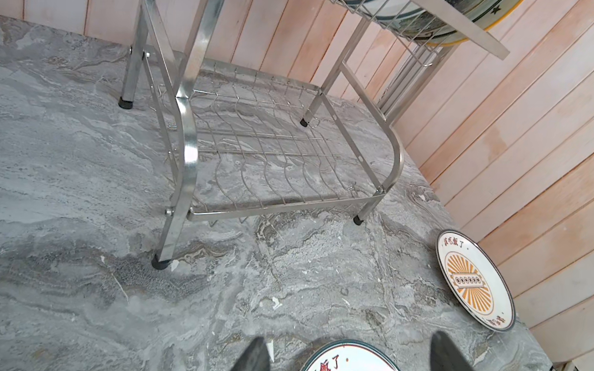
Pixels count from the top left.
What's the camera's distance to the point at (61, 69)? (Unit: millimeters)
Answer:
459 mm.
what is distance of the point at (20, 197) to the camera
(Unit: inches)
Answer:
13.6 in.
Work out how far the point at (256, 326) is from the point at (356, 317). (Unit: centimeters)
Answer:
13.6 cm.
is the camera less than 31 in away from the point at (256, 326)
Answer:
Yes.
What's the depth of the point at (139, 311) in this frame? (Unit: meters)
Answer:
0.328 m.
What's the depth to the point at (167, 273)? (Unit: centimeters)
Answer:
35.9 cm.
